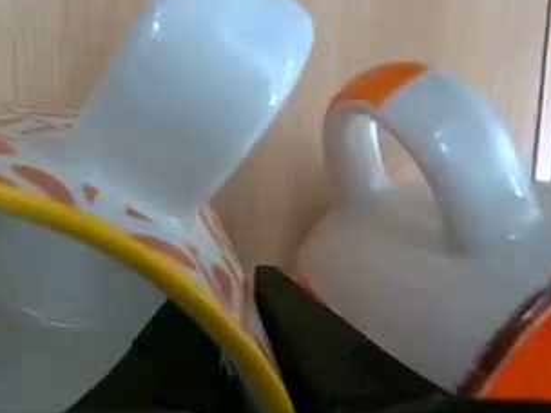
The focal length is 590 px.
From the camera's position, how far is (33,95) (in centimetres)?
15.8

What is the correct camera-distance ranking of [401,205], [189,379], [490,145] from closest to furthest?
[189,379], [490,145], [401,205]

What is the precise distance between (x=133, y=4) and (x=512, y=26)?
0.399ft

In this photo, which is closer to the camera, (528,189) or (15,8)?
(528,189)

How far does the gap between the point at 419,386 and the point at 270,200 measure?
122mm

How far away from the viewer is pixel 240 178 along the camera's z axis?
0.18m

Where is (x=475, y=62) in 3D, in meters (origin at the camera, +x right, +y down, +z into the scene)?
(0.063, -0.046, 0.200)

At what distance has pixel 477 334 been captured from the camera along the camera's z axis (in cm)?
9.6

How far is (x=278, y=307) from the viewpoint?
88 mm

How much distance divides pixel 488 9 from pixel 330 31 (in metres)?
0.05

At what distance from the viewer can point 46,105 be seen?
157mm

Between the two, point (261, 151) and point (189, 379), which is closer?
point (189, 379)

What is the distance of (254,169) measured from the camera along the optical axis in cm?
18.4

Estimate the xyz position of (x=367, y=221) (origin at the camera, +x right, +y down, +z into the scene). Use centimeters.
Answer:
(2.1, 0.4, 14.5)

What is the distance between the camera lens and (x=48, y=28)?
0.16m

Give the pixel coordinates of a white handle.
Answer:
[203,31]

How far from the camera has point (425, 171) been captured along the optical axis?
10.5cm

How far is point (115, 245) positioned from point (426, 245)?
7.2 centimetres
